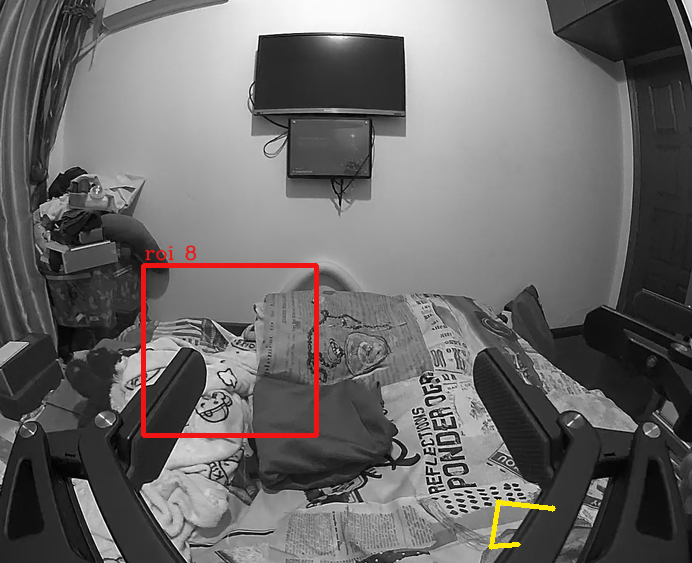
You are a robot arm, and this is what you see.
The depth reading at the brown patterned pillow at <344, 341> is 76.5 centimetres.
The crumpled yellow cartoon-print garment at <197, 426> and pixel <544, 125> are 205.7 centimetres apart.
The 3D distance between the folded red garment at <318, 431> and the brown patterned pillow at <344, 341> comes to 29.9 centimetres.
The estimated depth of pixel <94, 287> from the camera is 111.3 centimetres.
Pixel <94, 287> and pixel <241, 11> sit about 156.6 centimetres from each other.
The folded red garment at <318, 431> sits 48.6 centimetres from the camera.
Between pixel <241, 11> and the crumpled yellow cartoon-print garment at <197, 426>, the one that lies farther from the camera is pixel <241, 11>.
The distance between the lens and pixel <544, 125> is 145.1 centimetres.
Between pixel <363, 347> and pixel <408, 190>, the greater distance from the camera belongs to pixel <408, 190>.
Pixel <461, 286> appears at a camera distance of 170.1 centimetres.
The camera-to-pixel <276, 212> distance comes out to 153.2 centimetres.
